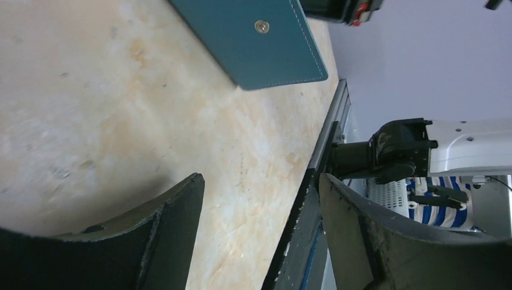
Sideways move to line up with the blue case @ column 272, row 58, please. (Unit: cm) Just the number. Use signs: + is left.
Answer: -0.8
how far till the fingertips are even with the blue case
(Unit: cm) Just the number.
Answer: 7.9
